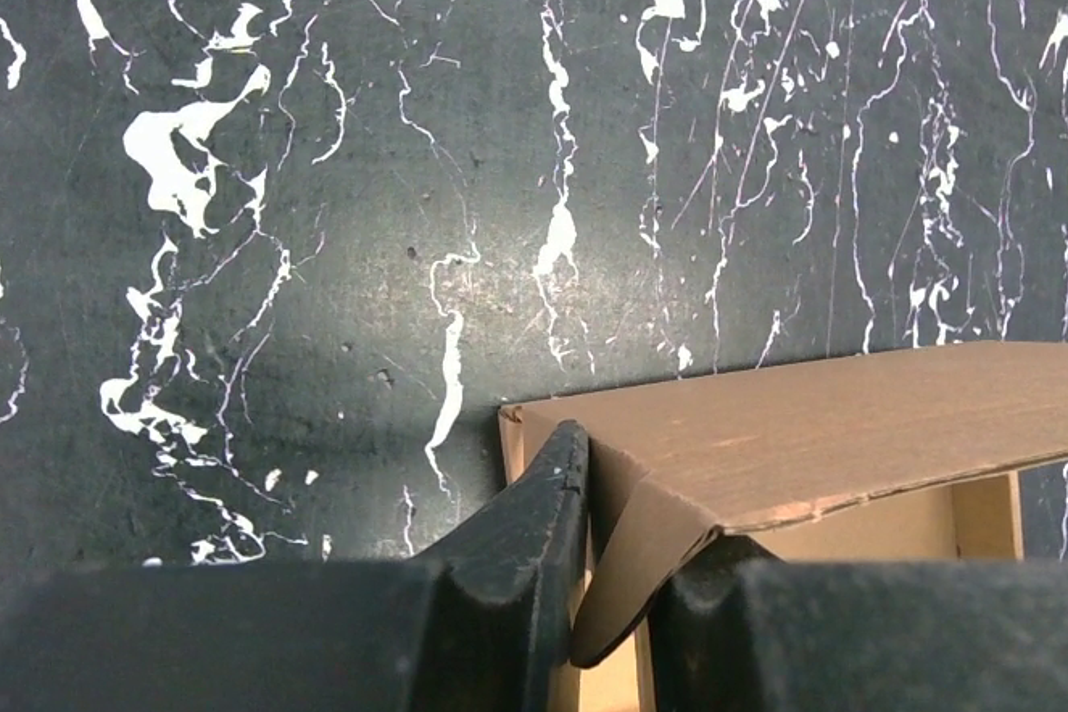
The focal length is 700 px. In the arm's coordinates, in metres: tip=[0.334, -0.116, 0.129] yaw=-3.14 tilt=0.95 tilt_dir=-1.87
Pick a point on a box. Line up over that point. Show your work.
Box: at (865, 448)
Going straight down, the gripper lands at: (608, 442)
Error right in the picture ≈ 0.030 m
Error up in the picture ≈ 0.002 m
Picture right, in the arm's axes = (cos(yaw), sin(yaw)) = (cos(-3.14), sin(-3.14)) = (-1.000, -0.002)
Picture up, in the arm's axes = (-sin(yaw), cos(yaw)) = (0.002, -1.000)
Move = error right × picture right + error up × picture up = 0.030 × (-1.000, -0.002) + 0.002 × (0.002, -1.000) = (-0.030, -0.002) m
Target = tip + move = (0.334, -0.116) + (-0.030, -0.002) = (0.304, -0.118) m
Length of the move = √((-0.030)² + (-0.002)²) = 0.030 m
Already lined up (within 0.02 m)? 0.030 ≥ 0.02, so no
